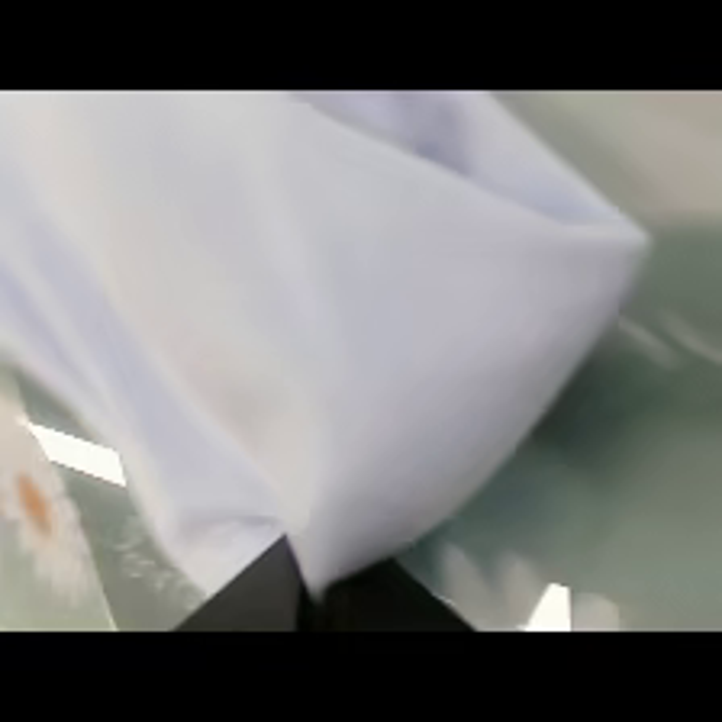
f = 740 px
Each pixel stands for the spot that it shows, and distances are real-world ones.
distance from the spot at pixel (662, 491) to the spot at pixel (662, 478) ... 3 millimeters
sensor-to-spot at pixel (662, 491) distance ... 156 millimeters
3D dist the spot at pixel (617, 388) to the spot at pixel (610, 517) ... 30 millimeters
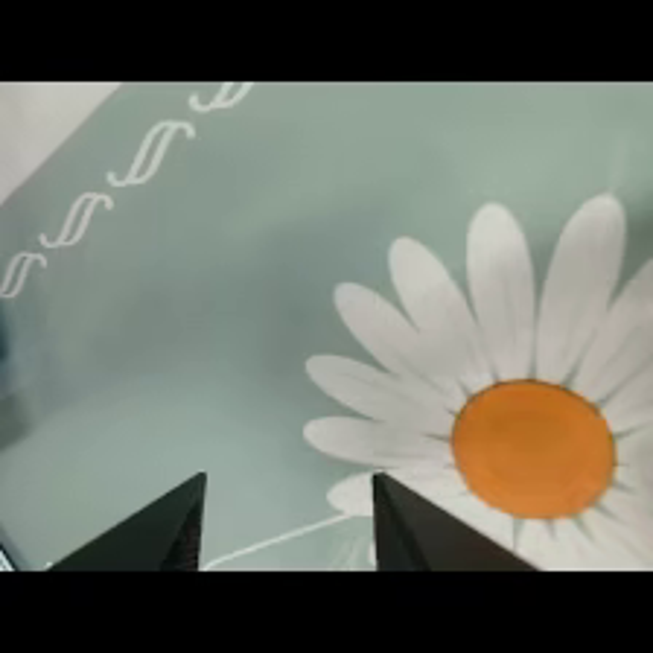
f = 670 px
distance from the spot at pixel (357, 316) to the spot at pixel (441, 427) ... 39 millimeters
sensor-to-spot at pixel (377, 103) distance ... 161 millimeters
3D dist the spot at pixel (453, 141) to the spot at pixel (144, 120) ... 87 millimeters
